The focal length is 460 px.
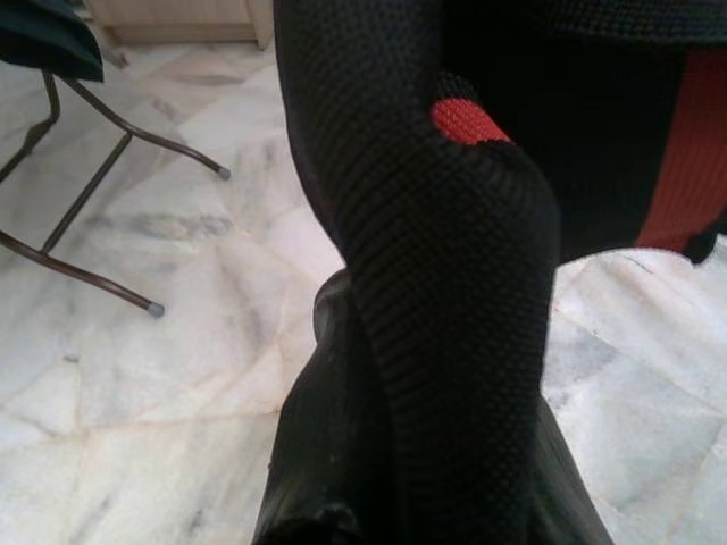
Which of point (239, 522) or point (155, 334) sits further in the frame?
point (155, 334)

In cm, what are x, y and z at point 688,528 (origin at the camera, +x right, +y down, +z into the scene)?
(45.2, 35.3, 63.3)

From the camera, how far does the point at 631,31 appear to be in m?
0.07

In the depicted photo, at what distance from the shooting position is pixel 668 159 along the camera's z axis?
89mm

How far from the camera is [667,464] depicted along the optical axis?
0.68 m

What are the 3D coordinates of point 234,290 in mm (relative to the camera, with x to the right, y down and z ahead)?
(-252, 30, 891)

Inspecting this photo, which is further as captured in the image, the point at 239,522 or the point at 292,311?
the point at 292,311

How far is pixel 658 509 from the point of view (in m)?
0.65

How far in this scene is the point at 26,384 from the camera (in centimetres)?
82.9

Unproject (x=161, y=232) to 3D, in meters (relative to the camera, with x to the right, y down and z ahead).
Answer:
(-0.439, -0.093, 0.990)

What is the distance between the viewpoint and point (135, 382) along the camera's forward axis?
2.677 feet

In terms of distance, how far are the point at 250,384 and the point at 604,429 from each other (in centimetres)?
58.1

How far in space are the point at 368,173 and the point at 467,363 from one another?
30 mm

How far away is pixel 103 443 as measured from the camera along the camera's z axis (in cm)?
76.0

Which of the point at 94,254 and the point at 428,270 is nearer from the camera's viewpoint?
the point at 428,270

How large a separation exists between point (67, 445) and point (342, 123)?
0.91 m

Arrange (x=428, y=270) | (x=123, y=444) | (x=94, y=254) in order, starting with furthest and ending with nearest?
(x=94, y=254) > (x=123, y=444) > (x=428, y=270)

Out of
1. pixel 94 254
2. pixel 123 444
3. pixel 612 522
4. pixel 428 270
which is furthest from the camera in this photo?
pixel 94 254

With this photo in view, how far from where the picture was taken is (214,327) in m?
0.85

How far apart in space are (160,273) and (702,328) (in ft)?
3.35

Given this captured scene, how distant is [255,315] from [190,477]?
11.45 inches

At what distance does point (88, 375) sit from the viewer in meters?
0.83

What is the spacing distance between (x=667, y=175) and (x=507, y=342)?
2.32 inches
